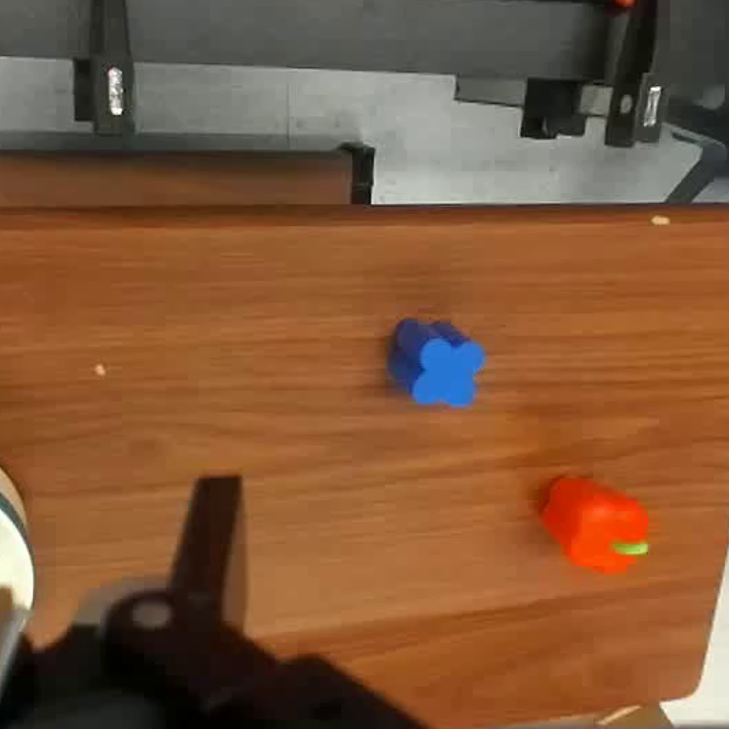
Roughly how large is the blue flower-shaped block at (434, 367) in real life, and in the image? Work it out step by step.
Actual size ≈ 4.4 cm
Edge pixels: (430, 404), (440, 323)
Size in pixels = √((440 − 430)² + (404 − 323)²) = 82 px
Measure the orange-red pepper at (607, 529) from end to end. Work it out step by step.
Actual size ≈ 7.1 cm
Edge pixels: (537, 508), (647, 541)
Size in pixels = √((647 − 537)² + (541 − 508)²) = 115 px
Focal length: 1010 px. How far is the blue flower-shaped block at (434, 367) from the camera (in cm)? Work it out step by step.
Distance = focal length × actual size / size in pixels = 1010 × 4.4 / 82 = 54.2 cm
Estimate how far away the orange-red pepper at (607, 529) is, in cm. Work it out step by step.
Distance = focal length × actual size / size in pixels = 1010 × 7.1 / 115 = 62.4 cm
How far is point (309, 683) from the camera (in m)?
0.095
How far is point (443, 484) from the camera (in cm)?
60.0
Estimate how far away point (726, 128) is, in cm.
121.4
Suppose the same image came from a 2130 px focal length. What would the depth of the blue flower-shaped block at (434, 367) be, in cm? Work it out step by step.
Distance = focal length × actual size / size in pixels = 2130 × 4.4 / 82 = 114.3 cm
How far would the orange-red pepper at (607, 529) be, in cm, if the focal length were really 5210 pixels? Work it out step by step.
Distance = focal length × actual size / size in pixels = 5210 × 7.1 / 115 = 321.7 cm
